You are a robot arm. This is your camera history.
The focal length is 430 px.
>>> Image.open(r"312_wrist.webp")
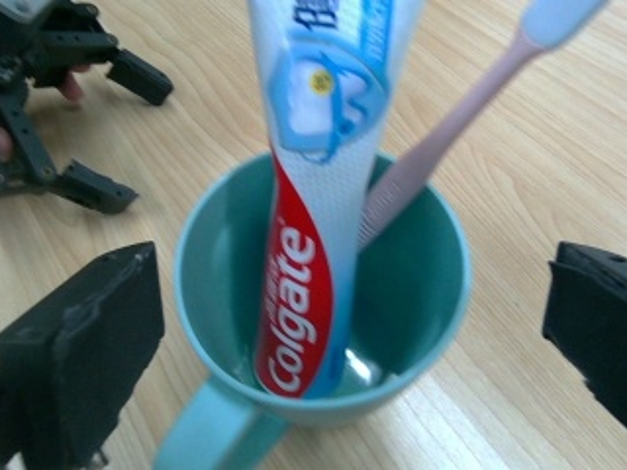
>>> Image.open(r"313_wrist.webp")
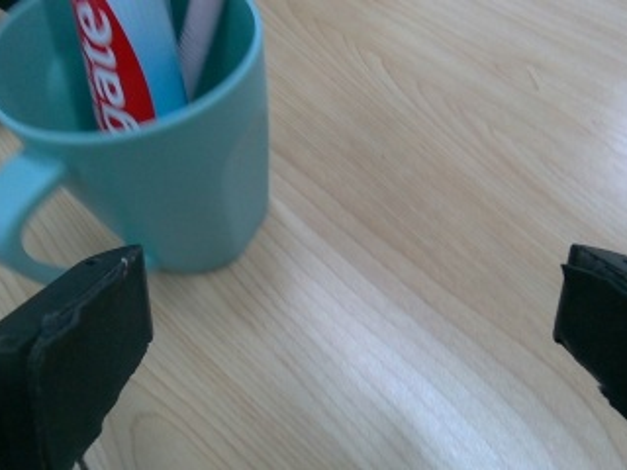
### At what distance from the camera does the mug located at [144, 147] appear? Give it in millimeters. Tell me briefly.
Roughly 124mm from the viewpoint.

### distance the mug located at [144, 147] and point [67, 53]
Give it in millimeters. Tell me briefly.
Just about 70mm.

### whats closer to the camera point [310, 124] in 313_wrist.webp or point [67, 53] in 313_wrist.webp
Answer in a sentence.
Point [67, 53] in 313_wrist.webp is the nearer one.

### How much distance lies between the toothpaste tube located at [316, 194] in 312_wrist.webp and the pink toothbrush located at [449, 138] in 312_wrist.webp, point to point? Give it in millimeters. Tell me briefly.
approx 44mm

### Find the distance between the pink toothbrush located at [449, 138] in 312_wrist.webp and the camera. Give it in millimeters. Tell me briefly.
Roughly 123mm.

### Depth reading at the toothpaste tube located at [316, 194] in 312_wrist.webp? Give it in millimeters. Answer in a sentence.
That's 113mm.

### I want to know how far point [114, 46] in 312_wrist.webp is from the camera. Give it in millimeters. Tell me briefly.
About 276mm.

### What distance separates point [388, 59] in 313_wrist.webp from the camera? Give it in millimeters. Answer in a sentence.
I'd estimate 280mm.

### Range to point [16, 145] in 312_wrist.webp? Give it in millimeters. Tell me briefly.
Looks like 218mm.

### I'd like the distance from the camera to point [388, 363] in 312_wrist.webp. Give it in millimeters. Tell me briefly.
Somewhere near 196mm.

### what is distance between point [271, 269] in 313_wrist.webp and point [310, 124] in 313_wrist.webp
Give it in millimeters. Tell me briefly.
Around 96mm, point to point.

